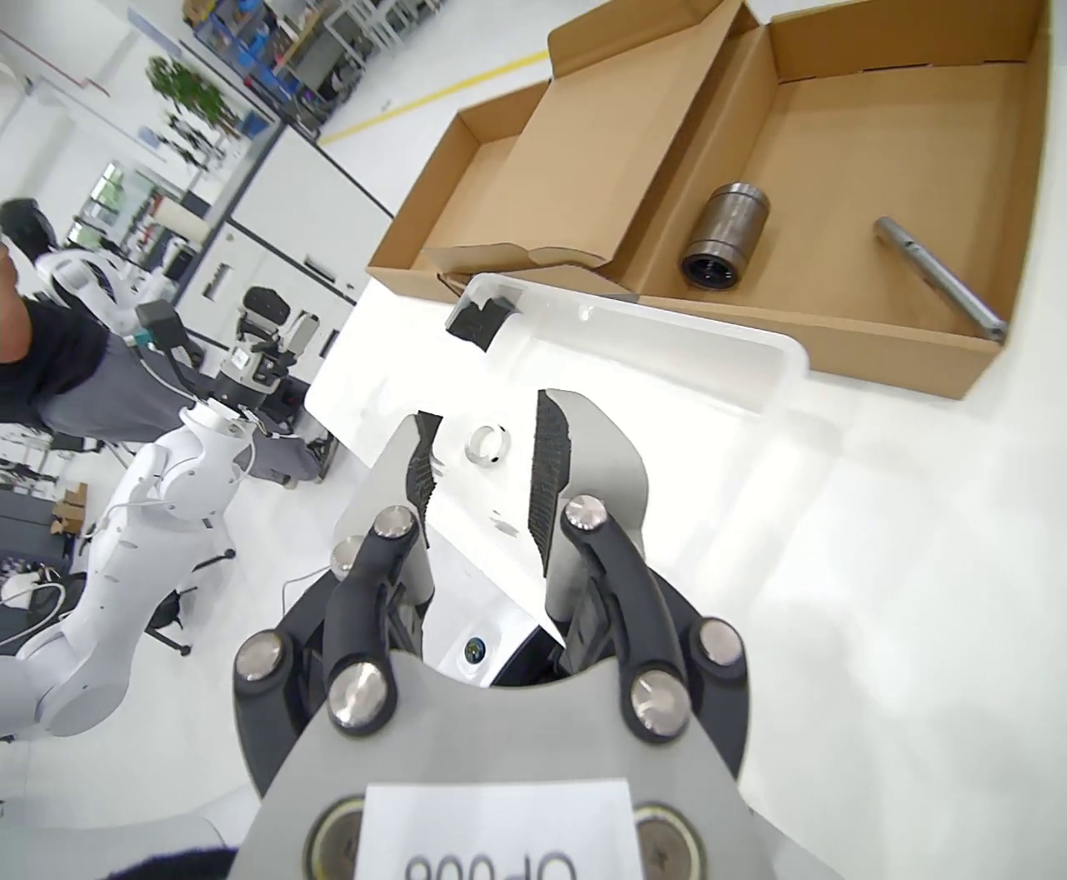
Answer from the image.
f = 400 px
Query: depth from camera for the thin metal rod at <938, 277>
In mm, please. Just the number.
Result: 224
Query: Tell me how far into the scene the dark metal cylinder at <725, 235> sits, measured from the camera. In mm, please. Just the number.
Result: 314
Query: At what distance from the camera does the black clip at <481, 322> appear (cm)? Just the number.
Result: 40.9
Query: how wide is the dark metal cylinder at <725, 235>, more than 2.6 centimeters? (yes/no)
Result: Yes.
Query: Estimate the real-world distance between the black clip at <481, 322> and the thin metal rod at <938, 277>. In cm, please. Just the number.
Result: 35.4
